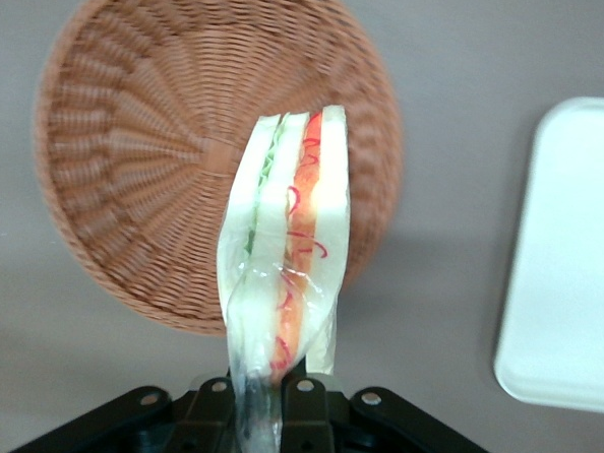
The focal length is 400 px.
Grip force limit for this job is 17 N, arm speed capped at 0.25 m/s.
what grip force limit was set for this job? 17 N
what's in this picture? A robot gripper is holding a plastic-wrapped item over a grey surface, with a round woven basket behind it and a white tray off to the right.
Which object, the wrapped sandwich at pixel (288, 255) or the surface at (470, 212), has more distance to the camera? I'd go with the surface at (470, 212).
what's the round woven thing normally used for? Holding or serving items such as bread or fruit
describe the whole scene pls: A black gripper at the bottom edge holds a clear-wrapped sandwich with white bread and orange, red and green fillings. Behind it is a round brown wicker basket on a plain grey surface. A white rectangular tray with rounded corners is partly cut off at the right edge.
